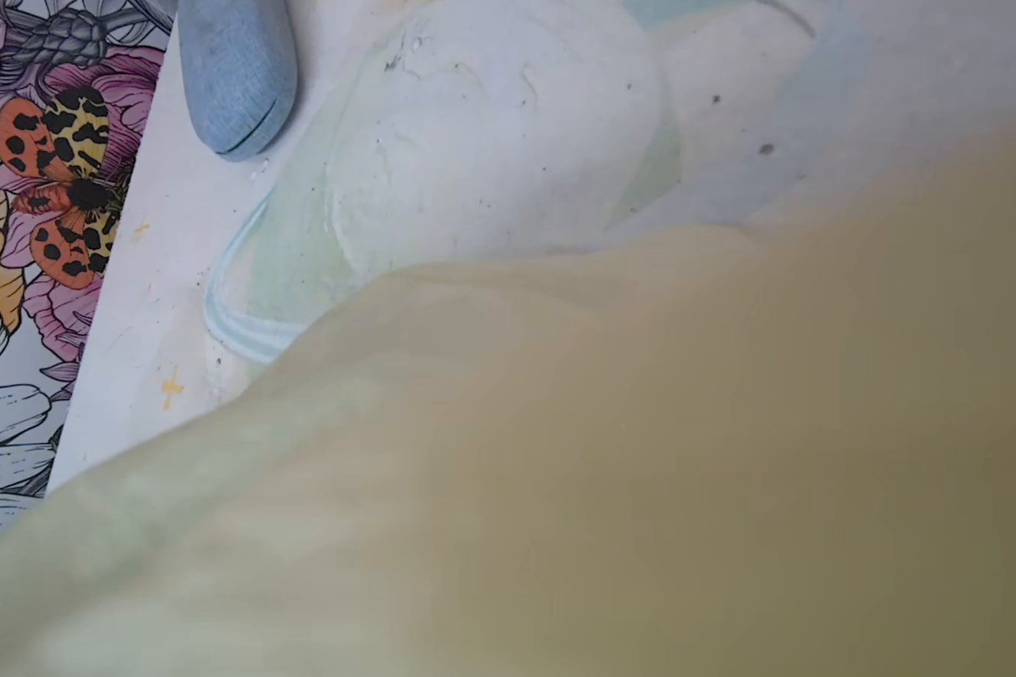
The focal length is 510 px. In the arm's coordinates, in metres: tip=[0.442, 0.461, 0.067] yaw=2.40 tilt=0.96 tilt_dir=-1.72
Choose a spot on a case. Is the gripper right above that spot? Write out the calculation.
Case: pixel (238, 35)
Going straight down, the gripper lands at: (554, 603)
Gap right in the picture: about -0.129 m
Gap up in the picture: about 0.224 m
Picture right, in the arm's axes = (cos(yaw), sin(yaw)) = (cos(2.40), sin(2.40)) = (-0.737, 0.675)
Picture up, in the arm's axes = (-sin(yaw), cos(yaw)) = (-0.675, -0.737)
Move = gap right * picture right + gap up * picture up = -0.129 * (-0.737, 0.675) + 0.224 * (-0.675, -0.737) = (-0.056, -0.252) m
New position = tip + move = (0.442, 0.461) + (-0.056, -0.252) = (0.386, 0.209) m
Length of the move = sqrt((-0.056)^2 + (-0.252)^2) = 0.258 m
Lined up (within 0.02 m)? 0.258 >= 0.02, so no
